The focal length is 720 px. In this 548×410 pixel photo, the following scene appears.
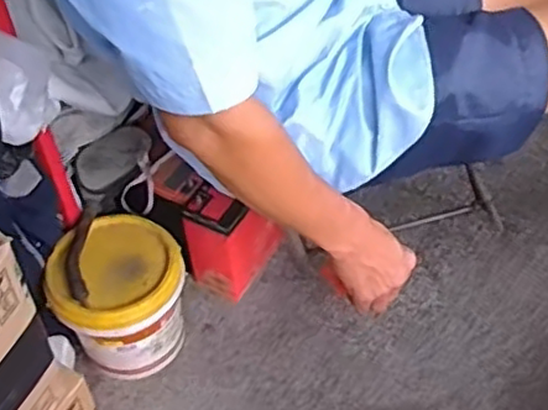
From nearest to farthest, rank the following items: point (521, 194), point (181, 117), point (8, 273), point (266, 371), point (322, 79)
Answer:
point (8, 273) < point (181, 117) < point (322, 79) < point (266, 371) < point (521, 194)

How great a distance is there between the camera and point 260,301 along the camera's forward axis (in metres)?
1.079

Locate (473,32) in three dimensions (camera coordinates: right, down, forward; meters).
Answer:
(0.212, -0.184, 0.779)

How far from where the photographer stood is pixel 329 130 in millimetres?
774

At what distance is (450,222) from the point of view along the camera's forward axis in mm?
1158

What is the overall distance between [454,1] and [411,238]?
0.373m

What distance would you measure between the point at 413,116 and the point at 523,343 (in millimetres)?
440

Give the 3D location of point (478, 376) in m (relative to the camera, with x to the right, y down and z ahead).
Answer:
(0.276, 0.232, 0.989)

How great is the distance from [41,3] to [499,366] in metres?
0.760

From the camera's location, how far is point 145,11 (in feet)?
1.933

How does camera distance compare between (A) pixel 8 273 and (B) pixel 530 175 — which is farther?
(B) pixel 530 175

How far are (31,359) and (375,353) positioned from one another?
520 mm

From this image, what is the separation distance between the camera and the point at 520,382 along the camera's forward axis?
0.983m

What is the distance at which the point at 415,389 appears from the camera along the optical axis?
97.4 cm

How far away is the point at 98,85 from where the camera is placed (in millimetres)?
910

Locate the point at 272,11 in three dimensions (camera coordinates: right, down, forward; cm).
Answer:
(-0.1, -19.9, 74.1)

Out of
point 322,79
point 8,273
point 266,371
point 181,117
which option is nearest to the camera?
point 8,273

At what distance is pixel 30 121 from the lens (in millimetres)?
790

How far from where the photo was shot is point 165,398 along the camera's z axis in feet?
3.243

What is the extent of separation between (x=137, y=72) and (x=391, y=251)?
0.381 metres

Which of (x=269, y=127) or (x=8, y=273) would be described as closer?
(x=8, y=273)

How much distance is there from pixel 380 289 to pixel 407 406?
0.200 m
